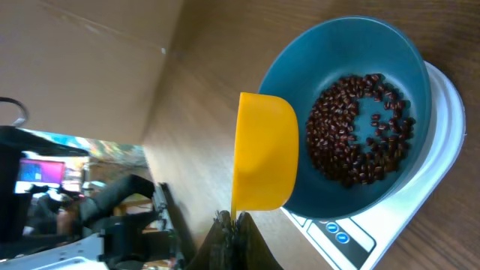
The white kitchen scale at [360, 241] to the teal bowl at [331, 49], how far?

Roughly 18.9cm

